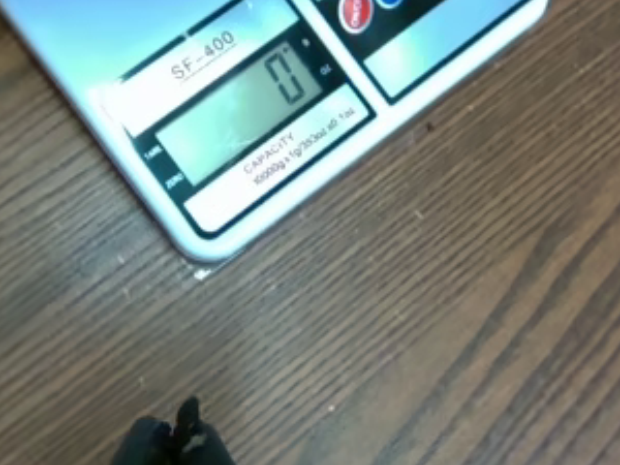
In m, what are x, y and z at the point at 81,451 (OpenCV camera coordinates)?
(-0.068, 0.066, 0.193)

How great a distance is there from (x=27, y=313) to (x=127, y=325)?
31mm

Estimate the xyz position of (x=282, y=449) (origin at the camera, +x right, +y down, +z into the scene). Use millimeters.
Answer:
(-9, 66, 208)

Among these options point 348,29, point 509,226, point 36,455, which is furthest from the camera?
point 509,226

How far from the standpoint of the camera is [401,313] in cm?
22.3

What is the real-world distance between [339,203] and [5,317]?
112mm

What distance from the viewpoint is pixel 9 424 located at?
0.622 feet

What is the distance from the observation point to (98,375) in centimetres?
19.8

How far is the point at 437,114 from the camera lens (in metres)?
0.237

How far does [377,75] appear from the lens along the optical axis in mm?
217

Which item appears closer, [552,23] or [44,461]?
[44,461]

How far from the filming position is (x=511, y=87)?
245 millimetres

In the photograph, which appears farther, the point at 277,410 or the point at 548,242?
the point at 548,242

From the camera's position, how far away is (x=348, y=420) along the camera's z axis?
0.214 meters

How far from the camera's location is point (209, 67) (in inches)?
7.92

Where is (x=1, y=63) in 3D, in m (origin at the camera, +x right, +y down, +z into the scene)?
(-0.102, -0.056, 0.206)

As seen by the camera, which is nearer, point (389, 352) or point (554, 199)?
point (389, 352)

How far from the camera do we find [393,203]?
0.749 feet

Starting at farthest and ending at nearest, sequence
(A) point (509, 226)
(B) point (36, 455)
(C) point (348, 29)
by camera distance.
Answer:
(A) point (509, 226)
(C) point (348, 29)
(B) point (36, 455)

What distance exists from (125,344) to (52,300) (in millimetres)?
26

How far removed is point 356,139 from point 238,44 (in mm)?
47

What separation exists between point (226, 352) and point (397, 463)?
6.2 centimetres

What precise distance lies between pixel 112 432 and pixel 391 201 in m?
0.115
